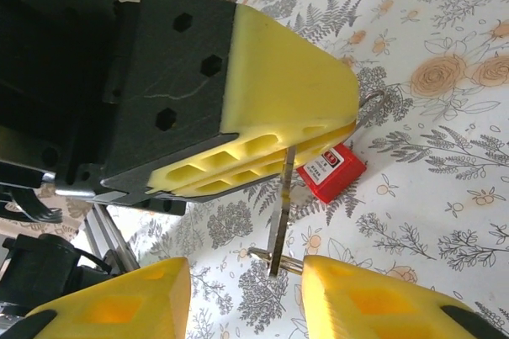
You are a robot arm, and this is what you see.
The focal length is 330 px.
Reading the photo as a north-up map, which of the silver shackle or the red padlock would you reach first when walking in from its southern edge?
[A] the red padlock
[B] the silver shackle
[A] the red padlock
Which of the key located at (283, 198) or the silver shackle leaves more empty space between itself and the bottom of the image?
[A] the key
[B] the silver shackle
[B] the silver shackle
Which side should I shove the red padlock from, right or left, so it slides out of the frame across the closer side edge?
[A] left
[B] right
[A] left
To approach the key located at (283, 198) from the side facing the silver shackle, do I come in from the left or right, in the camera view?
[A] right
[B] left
[A] right
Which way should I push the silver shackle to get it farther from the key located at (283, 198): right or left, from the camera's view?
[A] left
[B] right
[B] right
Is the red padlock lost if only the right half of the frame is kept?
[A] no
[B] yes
[A] no
